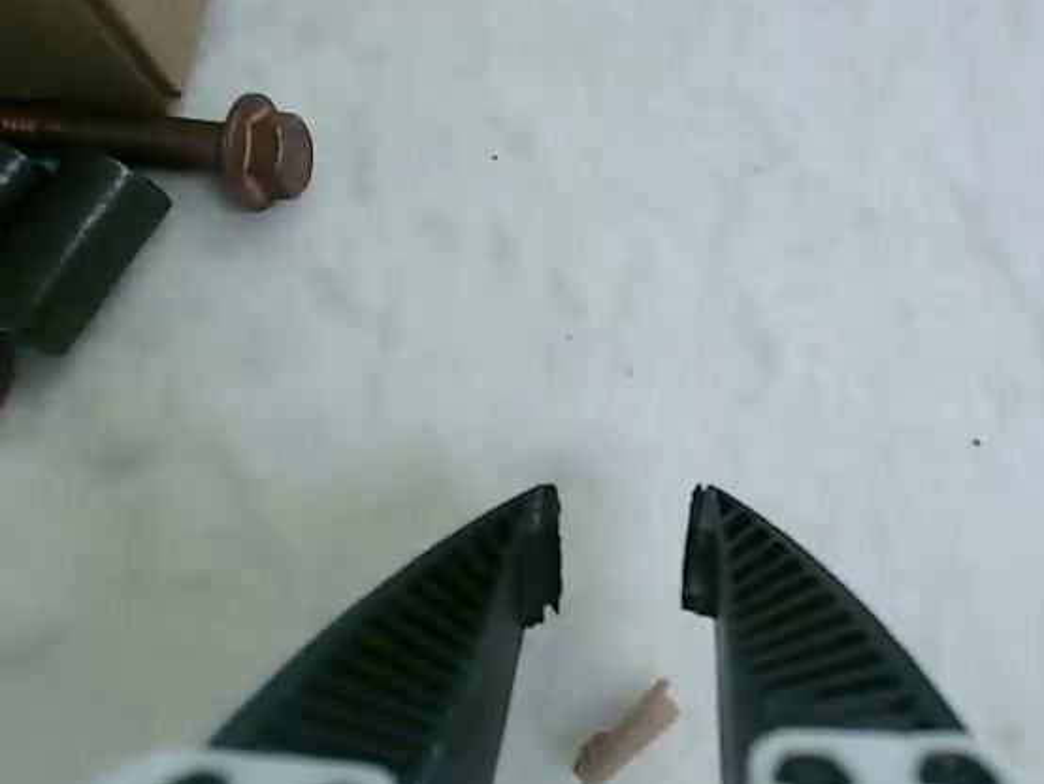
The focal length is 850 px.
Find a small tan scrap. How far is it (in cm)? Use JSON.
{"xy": [626, 737], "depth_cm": 14.3}
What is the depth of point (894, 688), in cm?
8.6
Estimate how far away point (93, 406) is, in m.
0.153
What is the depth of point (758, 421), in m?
0.162
